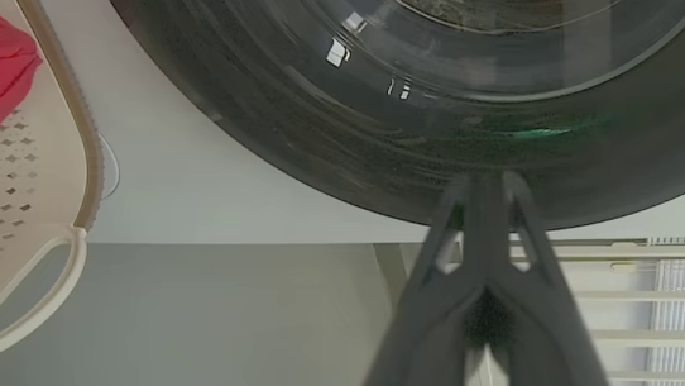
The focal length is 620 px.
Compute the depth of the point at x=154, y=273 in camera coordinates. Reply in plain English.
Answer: The estimated depth of the point at x=154, y=273 from the camera is 84.6 cm.
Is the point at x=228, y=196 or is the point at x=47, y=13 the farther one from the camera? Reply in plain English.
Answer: Between the point at x=47, y=13 and the point at x=228, y=196, the one that lies farther from the camera is the point at x=228, y=196.
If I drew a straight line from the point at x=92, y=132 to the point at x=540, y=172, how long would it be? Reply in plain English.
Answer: A straight line from the point at x=92, y=132 to the point at x=540, y=172 would be 33.4 cm long.
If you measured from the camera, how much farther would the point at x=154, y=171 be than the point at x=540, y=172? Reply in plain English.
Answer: From the camera, the point at x=154, y=171 is more distant than the point at x=540, y=172 by 13.8 cm.
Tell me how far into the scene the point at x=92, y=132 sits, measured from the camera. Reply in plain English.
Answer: From the lens, the point at x=92, y=132 is about 50.9 cm away.
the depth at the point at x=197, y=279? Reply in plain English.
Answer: The point at x=197, y=279 lies at roughly 92.2 cm from the camera.
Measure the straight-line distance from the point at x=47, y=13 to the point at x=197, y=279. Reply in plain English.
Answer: In the real scene, the point at x=47, y=13 and the point at x=197, y=279 are separated by 51.7 cm, point to point.
